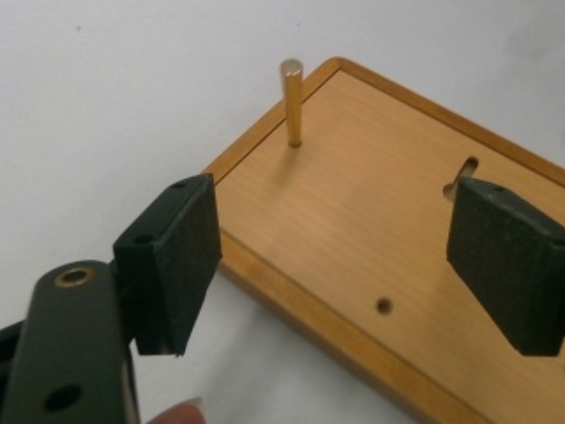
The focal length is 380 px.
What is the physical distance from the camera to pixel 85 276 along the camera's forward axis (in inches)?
2.85

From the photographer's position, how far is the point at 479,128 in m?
0.165

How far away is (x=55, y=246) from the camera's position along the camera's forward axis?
0.533ft

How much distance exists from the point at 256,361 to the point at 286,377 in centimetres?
1.2

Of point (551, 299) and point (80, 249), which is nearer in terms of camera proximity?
point (551, 299)

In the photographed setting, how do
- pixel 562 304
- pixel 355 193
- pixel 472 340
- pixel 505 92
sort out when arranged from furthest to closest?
pixel 505 92 > pixel 355 193 > pixel 472 340 > pixel 562 304

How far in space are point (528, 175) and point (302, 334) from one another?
113mm

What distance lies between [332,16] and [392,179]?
0.151m

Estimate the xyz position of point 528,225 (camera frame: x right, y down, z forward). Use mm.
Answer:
(49, 3, 72)

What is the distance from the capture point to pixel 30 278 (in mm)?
155

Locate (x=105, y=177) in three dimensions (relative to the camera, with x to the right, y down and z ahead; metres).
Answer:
(-0.081, -0.016, 0.180)

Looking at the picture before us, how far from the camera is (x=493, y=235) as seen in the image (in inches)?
3.27

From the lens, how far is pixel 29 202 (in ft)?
0.569

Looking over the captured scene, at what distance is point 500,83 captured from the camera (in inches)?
8.47

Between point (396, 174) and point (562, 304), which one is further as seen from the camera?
point (396, 174)

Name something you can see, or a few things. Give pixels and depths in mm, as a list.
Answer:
- thin brass peg (292, 101): 142 mm

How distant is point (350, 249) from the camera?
0.133m

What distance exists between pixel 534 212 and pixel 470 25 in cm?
22.2
